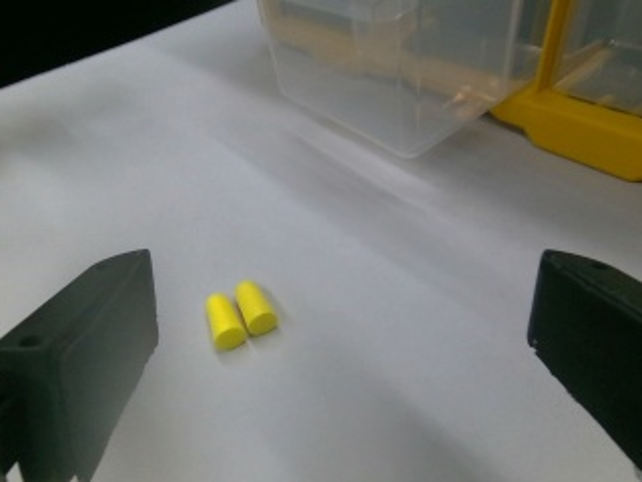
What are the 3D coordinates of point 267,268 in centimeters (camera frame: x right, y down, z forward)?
(-2.5, 1.3, 20.2)

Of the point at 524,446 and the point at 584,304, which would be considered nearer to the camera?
the point at 584,304

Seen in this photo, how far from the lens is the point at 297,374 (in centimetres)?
16.2

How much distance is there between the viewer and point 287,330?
0.18 metres

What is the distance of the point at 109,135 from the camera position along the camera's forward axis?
0.31m

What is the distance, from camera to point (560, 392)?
146 mm

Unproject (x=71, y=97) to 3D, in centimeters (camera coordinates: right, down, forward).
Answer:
(-22.1, -12.7, 37.4)

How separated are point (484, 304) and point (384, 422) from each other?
0.06 meters

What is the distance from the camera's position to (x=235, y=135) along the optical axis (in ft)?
0.95

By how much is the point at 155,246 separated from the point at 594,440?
198 mm

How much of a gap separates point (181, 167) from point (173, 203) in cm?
3.6

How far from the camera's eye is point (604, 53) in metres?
0.20

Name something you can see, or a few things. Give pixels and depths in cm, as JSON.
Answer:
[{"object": "earplugs", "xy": [241, 310], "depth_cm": 17.9}, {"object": "drawer", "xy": [390, 61], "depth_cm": 17.6}]

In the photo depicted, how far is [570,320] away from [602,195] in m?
0.15

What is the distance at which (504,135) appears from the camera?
24.8cm

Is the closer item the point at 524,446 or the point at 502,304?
the point at 524,446

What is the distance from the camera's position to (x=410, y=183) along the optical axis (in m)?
0.23
